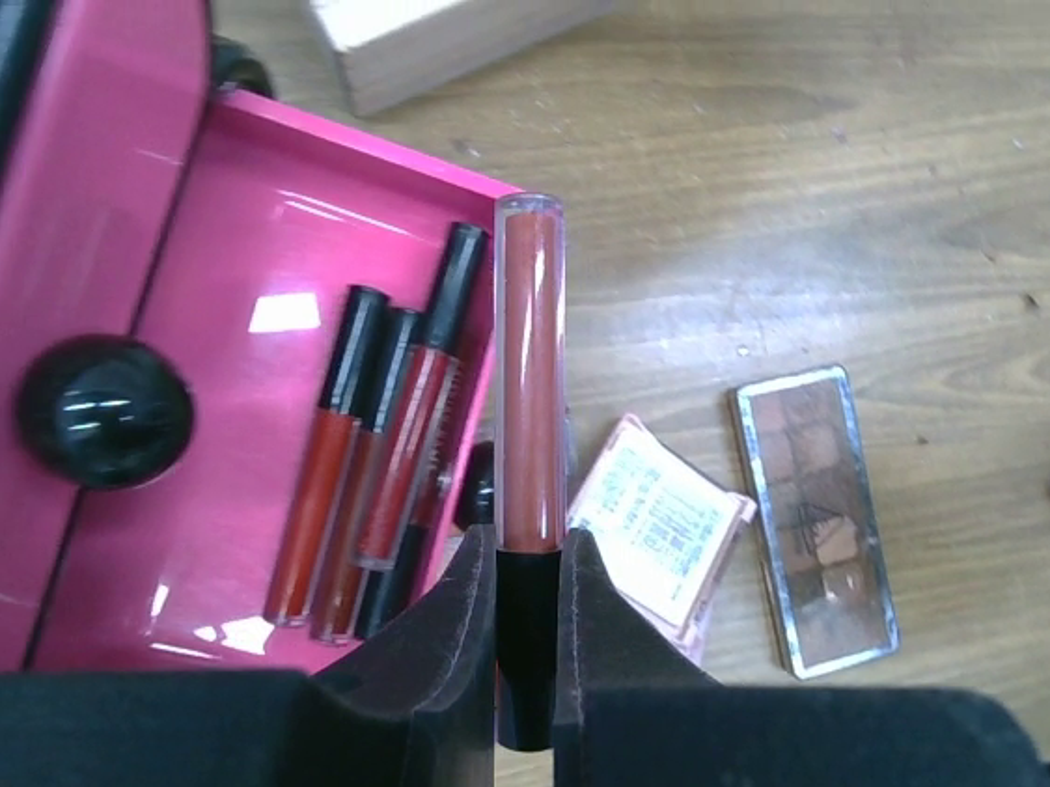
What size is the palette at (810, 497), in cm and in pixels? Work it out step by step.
Real span ≈ 12.7 cm
Edges: (787, 377), (844, 666)
Span in the image = √((844 - 787)² + (666 - 377)²) = 295 px
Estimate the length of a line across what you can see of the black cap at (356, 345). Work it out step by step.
Real span ≈ 3.7 cm
Edges: (337, 413), (372, 289)
Span in the image = √((372 - 337)² + (413 - 289)²) = 129 px
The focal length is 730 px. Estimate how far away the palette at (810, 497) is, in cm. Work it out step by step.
Distance from the camera = focal length × real span / span in the image = 730 × 12.7 / 295 = 31.4 cm
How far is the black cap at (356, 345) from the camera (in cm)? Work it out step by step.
Distance from the camera = focal length × real span / span in the image = 730 × 3.7 / 129 = 20.9 cm
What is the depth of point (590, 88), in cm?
30.7
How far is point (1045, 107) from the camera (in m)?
0.34
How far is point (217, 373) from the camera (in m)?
0.21
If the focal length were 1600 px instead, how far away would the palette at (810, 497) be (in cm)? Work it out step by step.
Distance from the camera = focal length × real span / span in the image = 1600 × 12.7 / 295 = 68.9 cm
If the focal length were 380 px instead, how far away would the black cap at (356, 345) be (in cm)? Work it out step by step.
Distance from the camera = focal length × real span / span in the image = 380 × 3.7 / 129 = 10.9 cm
